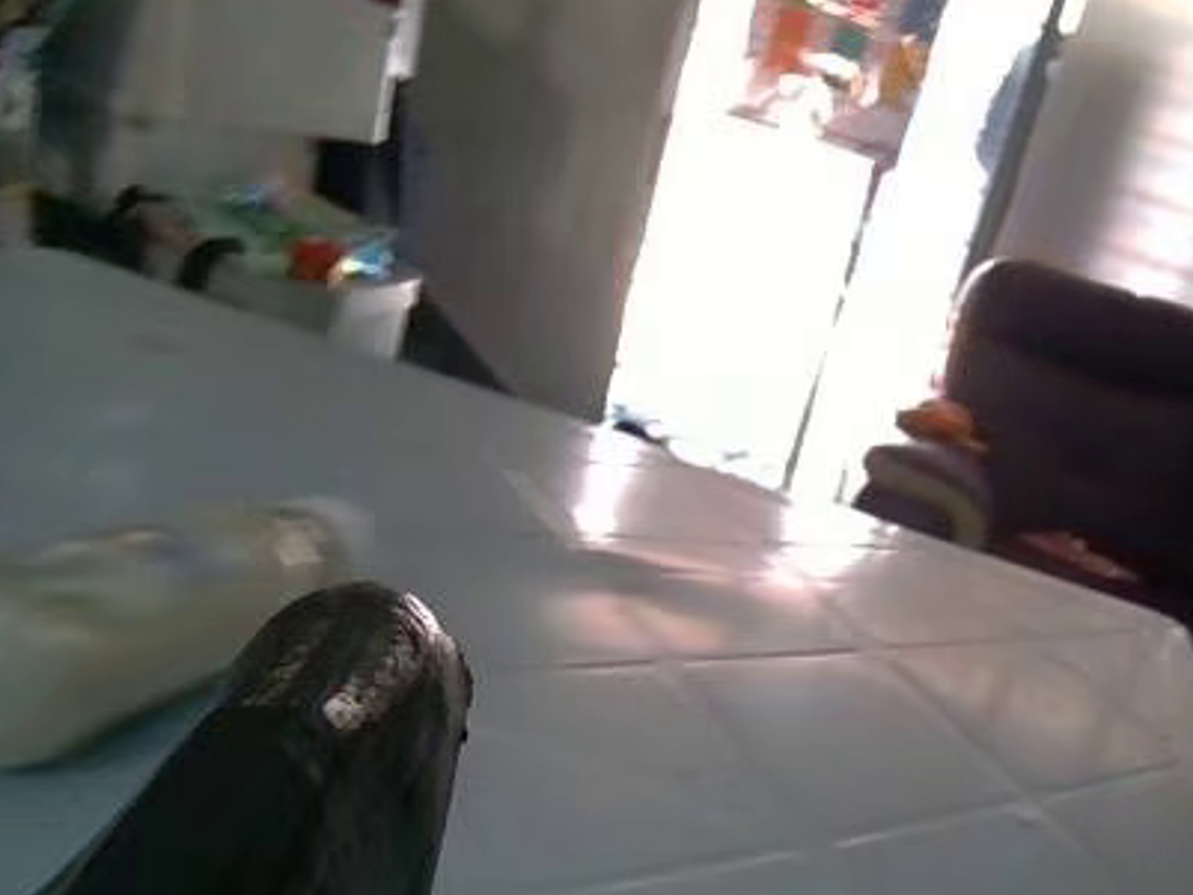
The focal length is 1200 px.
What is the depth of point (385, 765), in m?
0.077
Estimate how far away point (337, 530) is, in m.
0.352
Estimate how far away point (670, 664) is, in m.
0.407
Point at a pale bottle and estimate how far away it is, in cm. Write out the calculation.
Pixel: (72, 625)
Edge pixels: (102, 531), (132, 719)
Size in pixels = √((132 − 102)² + (719 − 531)²) = 190 px
Real size ≈ 4.3 cm
Depth = focal length × real size ÷ size in pixels = 1200 × 4.3 ÷ 190 = 27.2 cm
